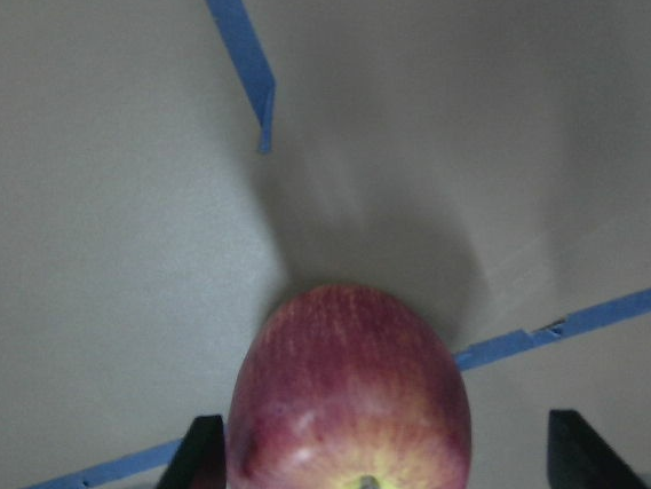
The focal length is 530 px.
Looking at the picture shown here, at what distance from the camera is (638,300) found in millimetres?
186

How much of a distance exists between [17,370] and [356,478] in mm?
146

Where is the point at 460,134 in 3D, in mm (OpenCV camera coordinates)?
(43, -35, 166)

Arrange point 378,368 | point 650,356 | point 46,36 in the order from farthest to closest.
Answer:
point 650,356, point 46,36, point 378,368

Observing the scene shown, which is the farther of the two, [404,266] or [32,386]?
[32,386]

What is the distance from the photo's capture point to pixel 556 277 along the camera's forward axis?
18.4cm

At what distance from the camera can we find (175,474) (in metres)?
0.117

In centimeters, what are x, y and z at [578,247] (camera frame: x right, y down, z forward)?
(8.6, 0.1, 17.9)

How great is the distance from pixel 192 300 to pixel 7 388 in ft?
0.283

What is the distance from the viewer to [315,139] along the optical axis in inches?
6.64

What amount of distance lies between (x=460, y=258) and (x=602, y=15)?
85mm

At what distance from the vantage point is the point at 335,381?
136mm

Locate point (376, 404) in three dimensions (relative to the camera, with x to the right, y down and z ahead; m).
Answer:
(0.013, 0.040, 0.134)

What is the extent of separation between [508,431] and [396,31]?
0.156 metres

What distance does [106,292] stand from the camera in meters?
0.193

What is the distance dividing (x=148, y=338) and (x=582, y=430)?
0.147 meters

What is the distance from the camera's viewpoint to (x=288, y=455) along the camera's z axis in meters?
0.133

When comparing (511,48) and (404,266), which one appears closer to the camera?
(511,48)

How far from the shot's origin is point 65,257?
0.188 metres

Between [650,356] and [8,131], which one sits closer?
[8,131]

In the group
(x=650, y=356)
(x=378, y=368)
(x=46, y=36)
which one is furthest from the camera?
(x=650, y=356)

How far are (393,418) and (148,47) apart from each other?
12.7 cm

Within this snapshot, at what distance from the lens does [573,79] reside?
158 mm
